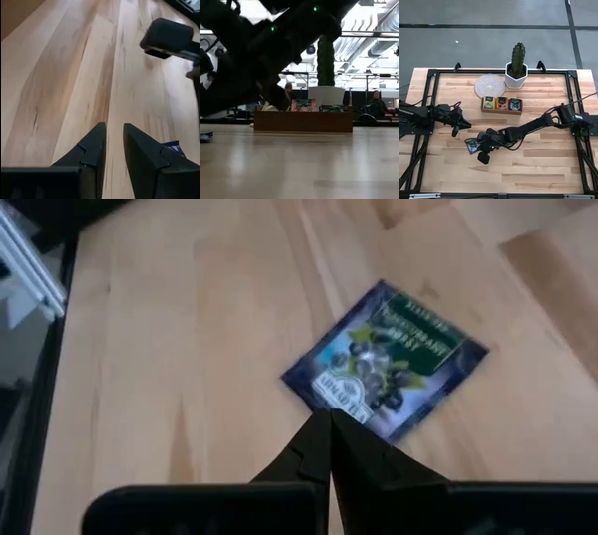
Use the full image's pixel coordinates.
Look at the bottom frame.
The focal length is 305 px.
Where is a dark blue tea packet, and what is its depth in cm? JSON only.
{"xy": [385, 359], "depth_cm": 14.7}
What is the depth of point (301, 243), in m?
0.198
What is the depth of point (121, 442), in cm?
19.2
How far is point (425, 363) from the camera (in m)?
0.140
